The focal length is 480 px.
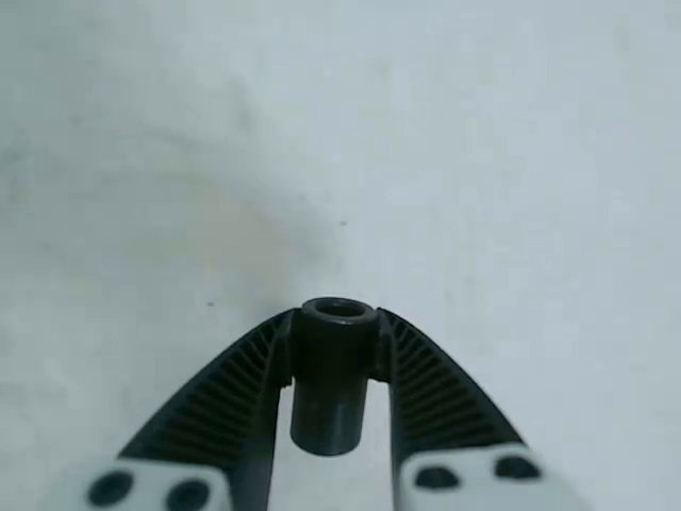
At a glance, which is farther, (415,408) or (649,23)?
(649,23)

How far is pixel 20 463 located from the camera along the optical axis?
0.559 ft

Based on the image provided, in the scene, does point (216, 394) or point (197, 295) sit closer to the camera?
point (216, 394)

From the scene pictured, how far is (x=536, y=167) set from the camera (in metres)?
0.148

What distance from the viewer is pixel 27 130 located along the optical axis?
0.431 ft

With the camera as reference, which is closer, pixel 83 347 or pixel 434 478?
pixel 434 478

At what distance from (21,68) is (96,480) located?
11.0 cm

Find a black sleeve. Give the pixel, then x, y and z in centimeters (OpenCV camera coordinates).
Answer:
(331, 384), at (-0.5, 3.2, 11.8)

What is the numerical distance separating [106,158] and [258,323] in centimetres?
6.5

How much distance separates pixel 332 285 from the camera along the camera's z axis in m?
0.150

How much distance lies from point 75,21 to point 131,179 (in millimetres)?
41

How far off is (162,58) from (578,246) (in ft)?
0.442

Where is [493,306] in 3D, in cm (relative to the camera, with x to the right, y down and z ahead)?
(4.7, 1.7, 16.2)

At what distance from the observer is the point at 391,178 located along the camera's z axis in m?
0.145

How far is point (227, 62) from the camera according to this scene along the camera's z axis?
126 millimetres

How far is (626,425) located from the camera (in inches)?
6.96

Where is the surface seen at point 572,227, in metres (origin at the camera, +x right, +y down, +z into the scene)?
(0.070, -0.009, 0.154)

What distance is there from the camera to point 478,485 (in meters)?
0.073
